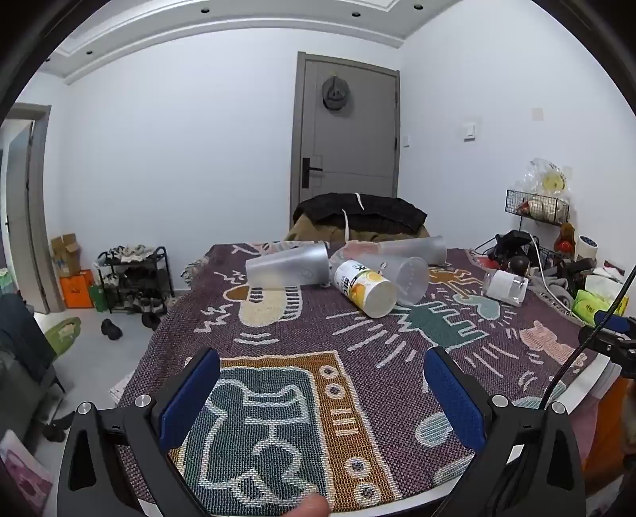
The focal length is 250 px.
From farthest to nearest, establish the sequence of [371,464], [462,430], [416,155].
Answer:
[416,155], [371,464], [462,430]

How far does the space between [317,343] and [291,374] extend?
0.069m

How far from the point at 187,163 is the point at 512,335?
201.2cm

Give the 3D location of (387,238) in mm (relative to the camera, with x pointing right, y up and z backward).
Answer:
(247, 139, -867)

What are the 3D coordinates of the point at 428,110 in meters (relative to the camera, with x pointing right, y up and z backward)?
(0.761, 1.167, -1.311)

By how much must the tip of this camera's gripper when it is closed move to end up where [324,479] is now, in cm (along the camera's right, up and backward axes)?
(0.4, -11.8, -0.7)

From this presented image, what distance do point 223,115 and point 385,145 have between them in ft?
4.275

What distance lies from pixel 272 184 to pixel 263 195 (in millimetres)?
106

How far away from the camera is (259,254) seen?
596mm

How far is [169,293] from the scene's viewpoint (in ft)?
5.670

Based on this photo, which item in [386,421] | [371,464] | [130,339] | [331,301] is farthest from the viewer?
[130,339]

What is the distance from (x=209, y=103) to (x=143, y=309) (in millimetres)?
1651

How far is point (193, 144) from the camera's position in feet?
4.785

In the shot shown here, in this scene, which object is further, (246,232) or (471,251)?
(246,232)

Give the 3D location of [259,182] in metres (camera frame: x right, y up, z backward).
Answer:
(-0.449, 0.696, -1.689)

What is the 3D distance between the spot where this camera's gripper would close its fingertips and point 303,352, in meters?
0.169

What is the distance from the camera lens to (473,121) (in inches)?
37.65

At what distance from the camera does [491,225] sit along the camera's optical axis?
39.33 inches

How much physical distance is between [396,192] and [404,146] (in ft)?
1.321

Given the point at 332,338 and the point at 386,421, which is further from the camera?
the point at 332,338

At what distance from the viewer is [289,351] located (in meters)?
0.290

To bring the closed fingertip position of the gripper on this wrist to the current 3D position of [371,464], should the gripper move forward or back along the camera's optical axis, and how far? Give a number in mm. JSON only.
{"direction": "forward", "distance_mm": 21}

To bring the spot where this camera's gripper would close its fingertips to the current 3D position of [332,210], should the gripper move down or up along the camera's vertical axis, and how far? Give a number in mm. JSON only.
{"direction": "up", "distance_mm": 272}

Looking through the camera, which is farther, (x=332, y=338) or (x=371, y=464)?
(x=332, y=338)

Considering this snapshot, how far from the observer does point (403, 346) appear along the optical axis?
304mm

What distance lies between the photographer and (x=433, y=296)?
451mm

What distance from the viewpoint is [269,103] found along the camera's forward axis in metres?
1.474
